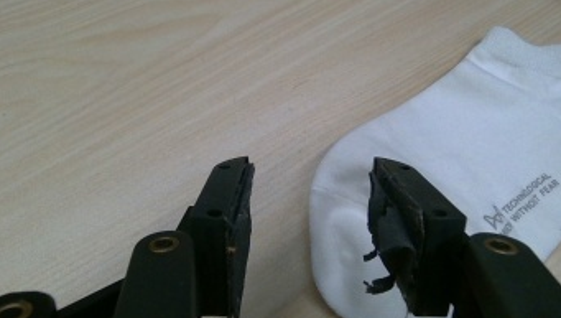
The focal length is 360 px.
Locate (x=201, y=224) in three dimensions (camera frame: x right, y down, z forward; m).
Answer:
(-0.016, 0.013, 0.070)

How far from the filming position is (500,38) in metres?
0.178

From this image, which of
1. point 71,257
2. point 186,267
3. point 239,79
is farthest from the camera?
point 239,79

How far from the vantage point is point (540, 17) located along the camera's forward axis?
0.203 metres

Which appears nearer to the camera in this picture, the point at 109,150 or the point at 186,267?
the point at 186,267

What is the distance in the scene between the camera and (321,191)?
0.420 feet

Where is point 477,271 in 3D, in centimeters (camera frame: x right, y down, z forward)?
(3.6, 2.0, 6.4)

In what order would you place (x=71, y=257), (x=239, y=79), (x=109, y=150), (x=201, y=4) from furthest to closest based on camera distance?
1. (x=201, y=4)
2. (x=239, y=79)
3. (x=109, y=150)
4. (x=71, y=257)

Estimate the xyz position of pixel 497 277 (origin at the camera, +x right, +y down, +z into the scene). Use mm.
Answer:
(37, 20, 60)

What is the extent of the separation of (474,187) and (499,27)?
0.092 m

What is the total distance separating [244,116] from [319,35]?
6.3 centimetres

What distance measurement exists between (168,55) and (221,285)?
0.131 metres

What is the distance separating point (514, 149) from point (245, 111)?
0.118 metres

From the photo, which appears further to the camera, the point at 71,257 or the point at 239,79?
the point at 239,79

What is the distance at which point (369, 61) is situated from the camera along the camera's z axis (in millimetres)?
177

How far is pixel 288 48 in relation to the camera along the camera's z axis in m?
0.178

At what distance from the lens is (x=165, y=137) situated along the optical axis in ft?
0.487

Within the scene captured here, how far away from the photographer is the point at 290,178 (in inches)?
5.63

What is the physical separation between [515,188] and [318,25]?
4.72 inches

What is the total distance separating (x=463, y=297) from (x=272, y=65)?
0.430ft

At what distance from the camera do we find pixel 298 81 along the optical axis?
16.8cm

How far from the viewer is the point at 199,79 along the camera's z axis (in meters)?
0.164

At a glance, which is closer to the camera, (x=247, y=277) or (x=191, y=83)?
(x=247, y=277)
